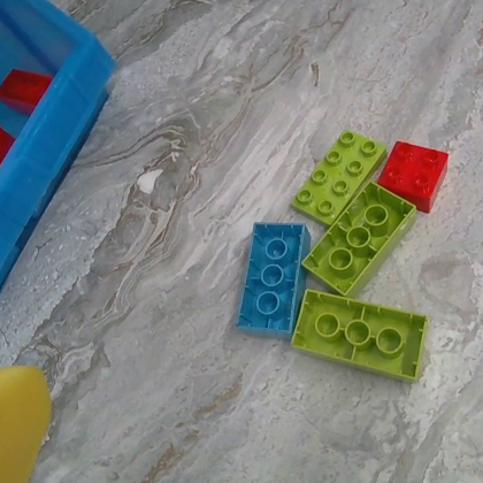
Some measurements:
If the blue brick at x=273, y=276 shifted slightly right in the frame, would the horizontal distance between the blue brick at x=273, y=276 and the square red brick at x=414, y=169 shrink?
yes
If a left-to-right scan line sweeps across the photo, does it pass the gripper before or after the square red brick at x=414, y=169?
before
